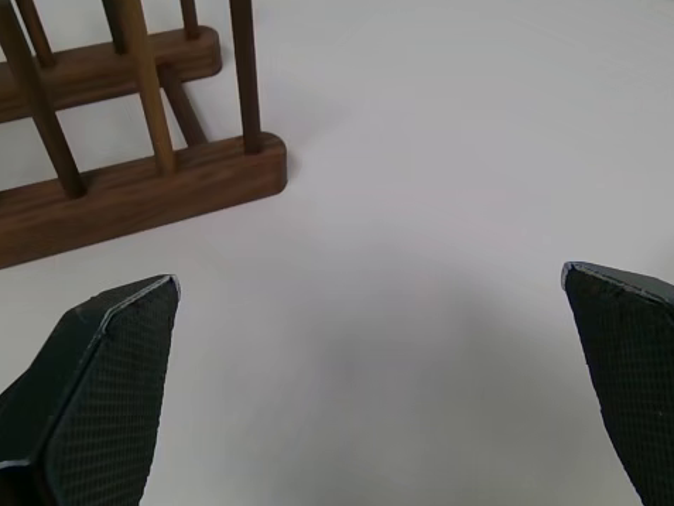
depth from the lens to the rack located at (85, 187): 0.221 metres
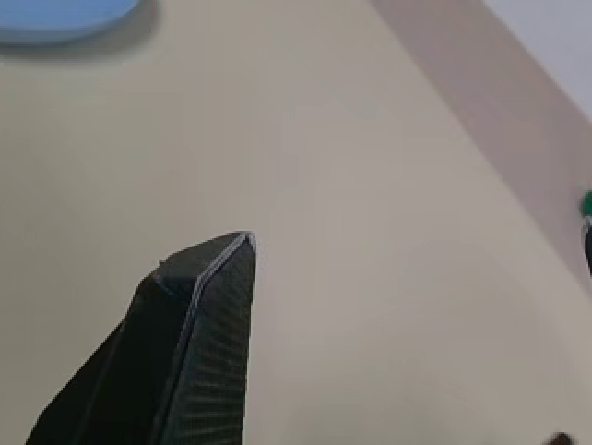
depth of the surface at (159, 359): 0.069 metres
